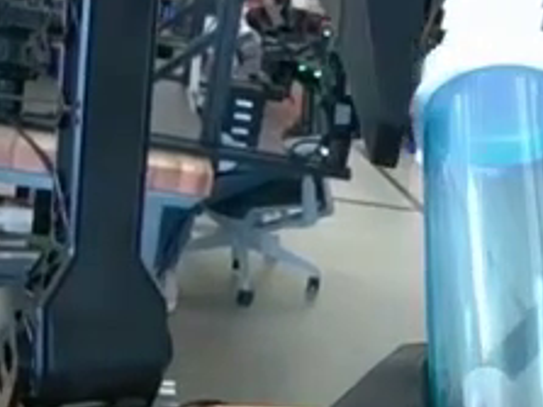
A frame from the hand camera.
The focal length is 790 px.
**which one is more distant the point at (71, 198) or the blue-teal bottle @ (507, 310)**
point at (71, 198)

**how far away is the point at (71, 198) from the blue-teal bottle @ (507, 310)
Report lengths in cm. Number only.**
37.5

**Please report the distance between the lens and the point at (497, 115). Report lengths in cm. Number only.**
10.4

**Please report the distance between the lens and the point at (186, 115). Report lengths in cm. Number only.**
192.2

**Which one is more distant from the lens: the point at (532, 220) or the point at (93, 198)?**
point at (93, 198)

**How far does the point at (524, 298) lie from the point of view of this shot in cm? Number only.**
9.1

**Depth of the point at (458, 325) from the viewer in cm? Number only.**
9.3

